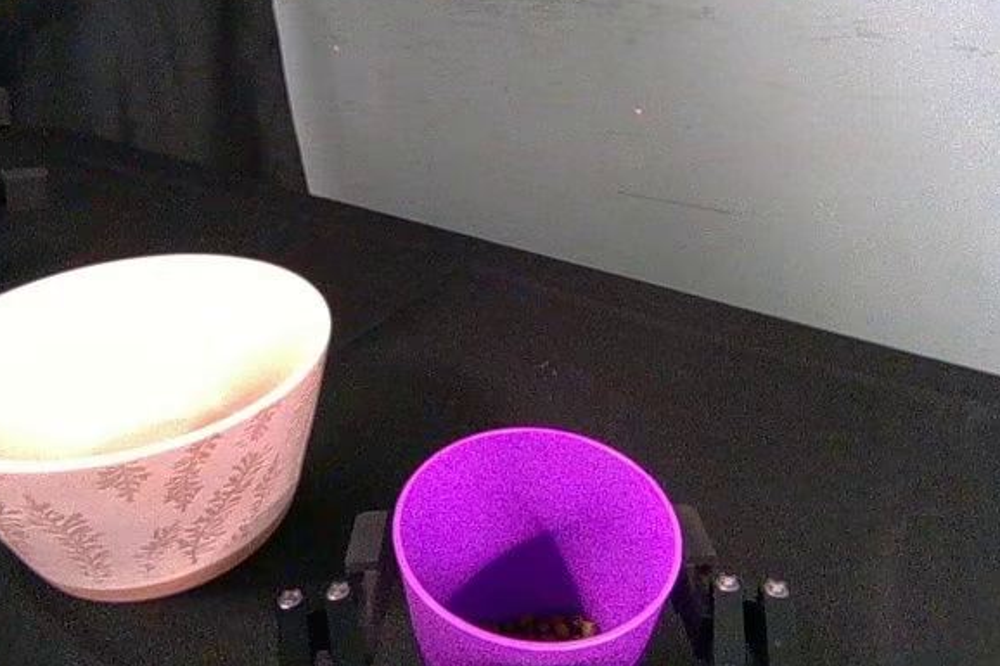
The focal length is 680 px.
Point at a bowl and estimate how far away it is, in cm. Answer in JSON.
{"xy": [118, 419], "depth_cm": 28.6}
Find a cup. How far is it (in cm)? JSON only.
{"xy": [497, 531], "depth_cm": 16.5}
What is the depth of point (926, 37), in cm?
56.0
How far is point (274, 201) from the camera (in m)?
0.56
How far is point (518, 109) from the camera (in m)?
0.78
